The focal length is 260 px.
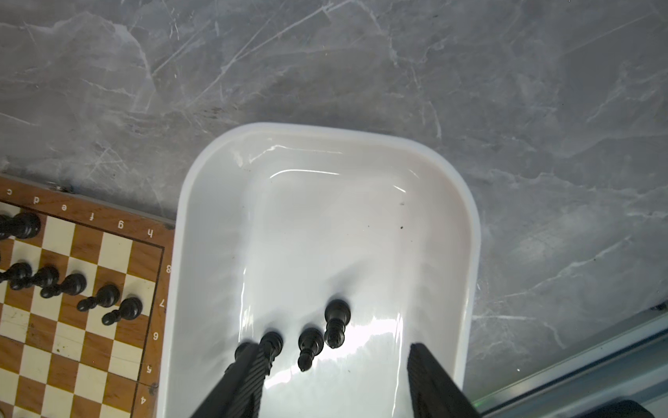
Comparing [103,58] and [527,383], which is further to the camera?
[103,58]

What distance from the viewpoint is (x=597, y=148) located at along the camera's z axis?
0.18 metres

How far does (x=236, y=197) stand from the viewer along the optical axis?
0.20 metres

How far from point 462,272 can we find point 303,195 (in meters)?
0.12

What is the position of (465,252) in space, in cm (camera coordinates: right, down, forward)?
(6.9, 2.1, 13.9)

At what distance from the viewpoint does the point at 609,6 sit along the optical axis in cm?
18.1

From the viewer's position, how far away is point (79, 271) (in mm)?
213

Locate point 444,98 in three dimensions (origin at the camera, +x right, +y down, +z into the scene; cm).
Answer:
(8.1, -7.6, 19.3)

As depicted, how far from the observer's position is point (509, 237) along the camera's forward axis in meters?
0.19

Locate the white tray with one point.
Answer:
[325,131]

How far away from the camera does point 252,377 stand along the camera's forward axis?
0.08 m

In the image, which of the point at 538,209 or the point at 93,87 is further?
the point at 93,87

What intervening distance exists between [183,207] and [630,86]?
302mm

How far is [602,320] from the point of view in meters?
0.19

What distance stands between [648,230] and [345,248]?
0.21 m

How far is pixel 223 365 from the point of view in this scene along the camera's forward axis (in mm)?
216

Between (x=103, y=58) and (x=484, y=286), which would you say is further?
(x=103, y=58)

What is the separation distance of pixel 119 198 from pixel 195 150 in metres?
0.08
